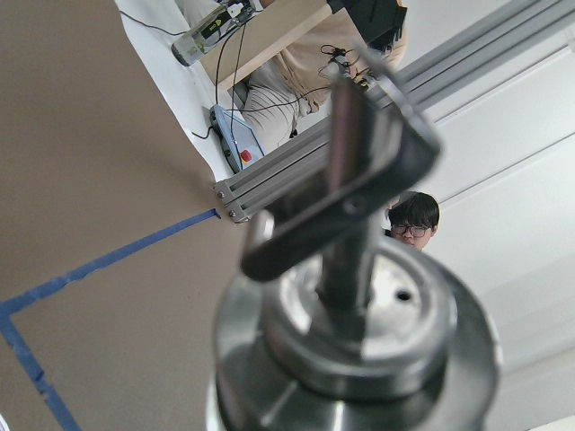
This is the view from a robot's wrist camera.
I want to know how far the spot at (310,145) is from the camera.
roughly 573 millimeters
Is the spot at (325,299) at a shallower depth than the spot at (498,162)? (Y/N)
Y
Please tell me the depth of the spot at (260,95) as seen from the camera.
roughly 1545 millimeters
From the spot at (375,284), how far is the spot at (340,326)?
roughly 23 millimeters
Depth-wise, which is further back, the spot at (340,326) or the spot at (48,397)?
the spot at (48,397)
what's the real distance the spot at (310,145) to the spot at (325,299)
roughly 449 millimeters
